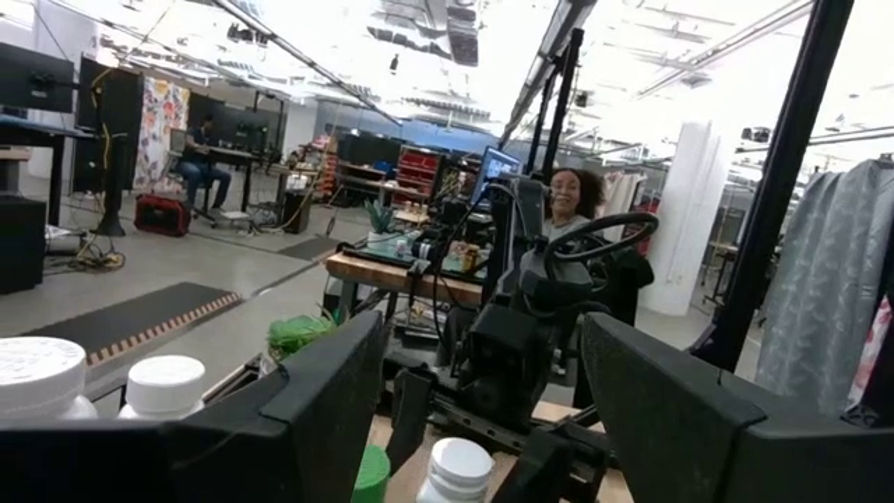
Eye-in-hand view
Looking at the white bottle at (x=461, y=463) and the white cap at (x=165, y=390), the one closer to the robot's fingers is the white bottle.
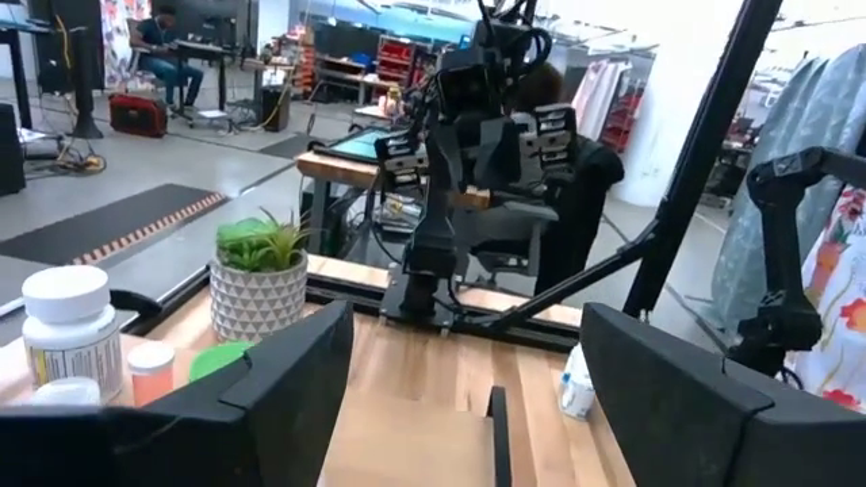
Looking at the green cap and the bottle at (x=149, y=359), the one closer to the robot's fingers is the green cap.
